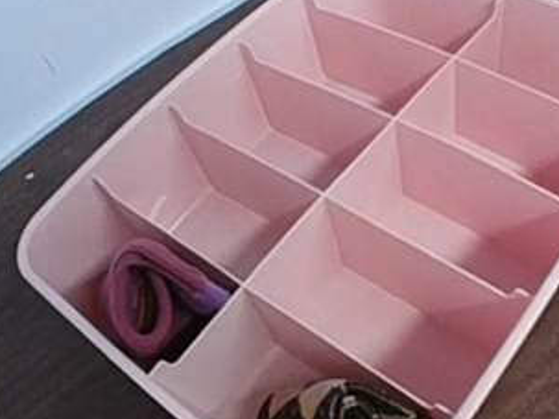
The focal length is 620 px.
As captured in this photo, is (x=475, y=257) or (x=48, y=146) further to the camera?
(x=48, y=146)

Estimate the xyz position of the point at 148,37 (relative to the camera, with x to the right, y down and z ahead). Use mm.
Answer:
(-118, -154, 537)

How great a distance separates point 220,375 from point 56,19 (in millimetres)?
337

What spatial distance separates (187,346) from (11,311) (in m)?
0.183

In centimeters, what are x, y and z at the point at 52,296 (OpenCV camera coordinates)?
(-11.0, 3.9, 28.5)

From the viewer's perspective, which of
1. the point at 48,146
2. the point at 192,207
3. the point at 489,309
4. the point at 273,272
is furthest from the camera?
the point at 48,146

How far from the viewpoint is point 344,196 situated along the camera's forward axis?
315 millimetres

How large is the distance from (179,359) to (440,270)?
0.406ft

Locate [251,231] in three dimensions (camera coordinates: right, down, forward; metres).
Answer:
(-0.017, 0.013, 0.377)

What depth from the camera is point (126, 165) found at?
0.348 meters

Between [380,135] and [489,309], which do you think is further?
[380,135]

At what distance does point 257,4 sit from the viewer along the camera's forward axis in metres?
0.538

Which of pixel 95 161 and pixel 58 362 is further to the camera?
pixel 58 362

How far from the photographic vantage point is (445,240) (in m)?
0.345

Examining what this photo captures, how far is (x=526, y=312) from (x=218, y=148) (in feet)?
0.646

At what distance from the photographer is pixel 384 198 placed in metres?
0.350

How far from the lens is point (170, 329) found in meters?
0.266

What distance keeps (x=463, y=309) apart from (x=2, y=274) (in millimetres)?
317

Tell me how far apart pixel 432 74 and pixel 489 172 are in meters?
0.090

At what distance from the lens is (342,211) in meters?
0.299

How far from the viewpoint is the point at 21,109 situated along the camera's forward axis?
0.502 metres

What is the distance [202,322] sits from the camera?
0.950 ft

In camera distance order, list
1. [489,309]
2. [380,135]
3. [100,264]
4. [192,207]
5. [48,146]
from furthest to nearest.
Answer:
1. [48,146]
2. [192,207]
3. [100,264]
4. [380,135]
5. [489,309]
